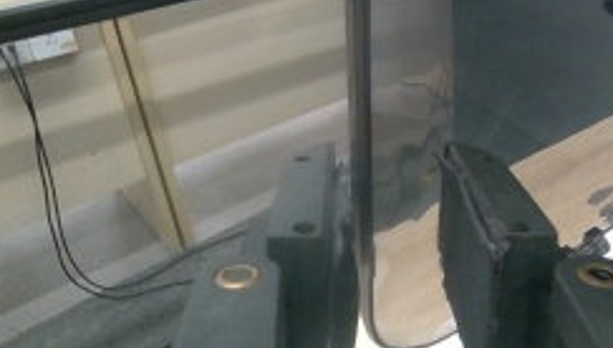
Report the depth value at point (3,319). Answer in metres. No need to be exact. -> approximately 1.4 m
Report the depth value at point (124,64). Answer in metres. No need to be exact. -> approximately 1.2 m
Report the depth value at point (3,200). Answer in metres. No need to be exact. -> approximately 1.2 m
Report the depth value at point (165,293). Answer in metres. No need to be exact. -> approximately 1.4 m
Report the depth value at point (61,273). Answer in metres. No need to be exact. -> approximately 1.5 m
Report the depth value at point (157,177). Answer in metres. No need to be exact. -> approximately 1.4 m
